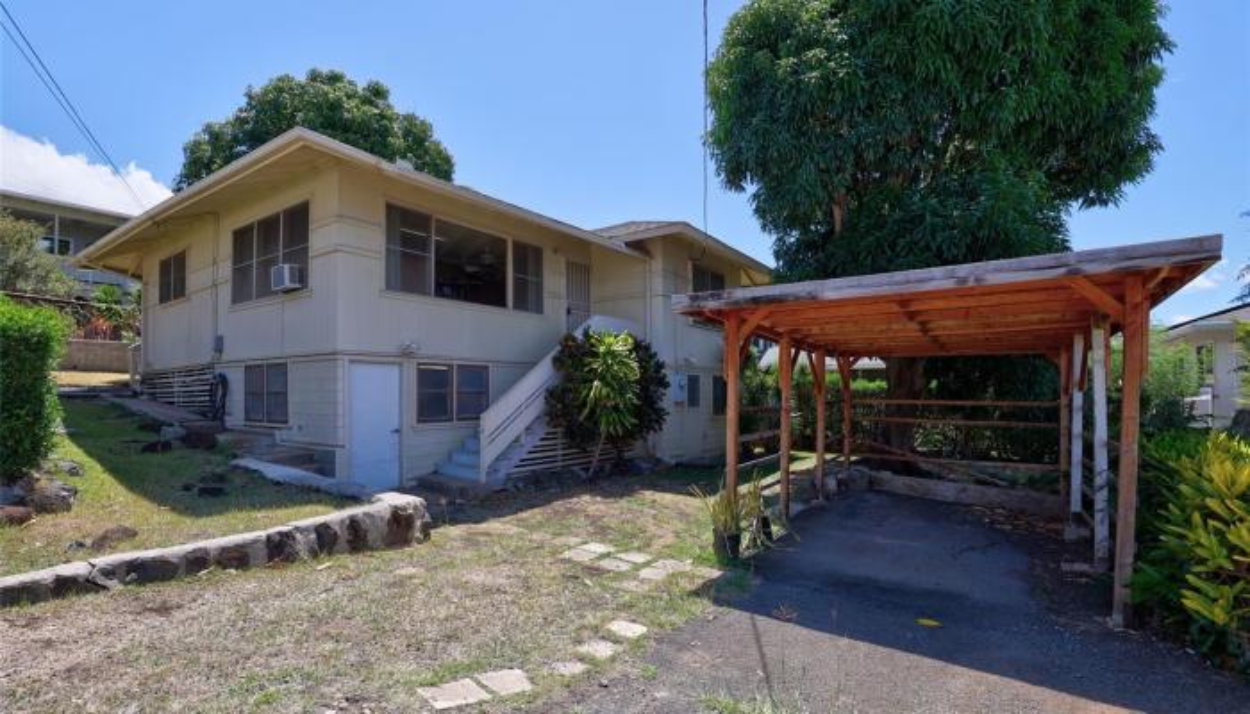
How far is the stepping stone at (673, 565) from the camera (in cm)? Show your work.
Endpoints: (651, 564), (688, 569)
Physical span ~ 34.7 cm
Apparent span = sqrt((688 - 651)**2 + (569 - 564)**2) = 37 px
Focal length ~ 610 px
Depth = focal length * physical span / apparent span = 610 * 34.7 / 37 = 572.1 cm
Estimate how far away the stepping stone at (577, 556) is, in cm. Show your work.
Endpoints: (563, 552), (595, 558)
Physical span ~ 31.4 cm
Apparent span = sqrt((595 - 563)**2 + (558 - 552)**2) = 33 px
Depth = focal length * physical span / apparent span = 610 * 31.4 / 33 = 580.4 cm
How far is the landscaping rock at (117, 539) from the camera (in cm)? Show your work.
Endpoints: (89, 546), (135, 528)
Physical span ~ 39.7 cm
Apparent span = sqrt((135 - 89)**2 + (546 - 528)**2) = 49 px
Depth = focal length * physical span / apparent span = 610 * 39.7 / 49 = 494.2 cm
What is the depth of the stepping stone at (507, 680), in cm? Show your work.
Endpoints: (478, 682), (526, 674)
Physical span ~ 26.5 cm
Apparent span = sqrt((526 - 478)**2 + (682 - 674)**2) = 49 px
Depth = focal length * physical span / apparent span = 610 * 26.5 / 49 = 329.9 cm
